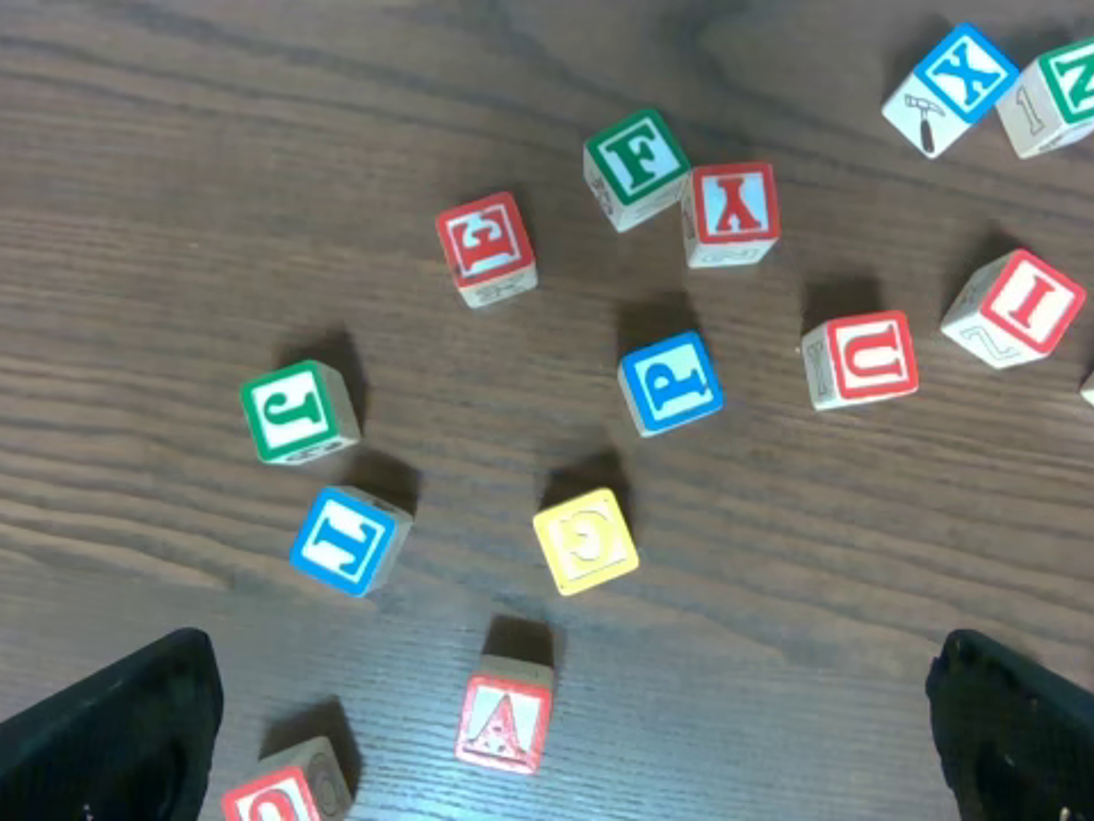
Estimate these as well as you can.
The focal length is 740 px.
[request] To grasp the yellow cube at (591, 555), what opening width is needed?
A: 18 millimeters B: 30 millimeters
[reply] B
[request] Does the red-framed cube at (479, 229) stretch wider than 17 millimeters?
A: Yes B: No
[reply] A
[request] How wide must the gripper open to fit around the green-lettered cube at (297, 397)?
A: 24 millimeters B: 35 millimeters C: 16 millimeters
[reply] B
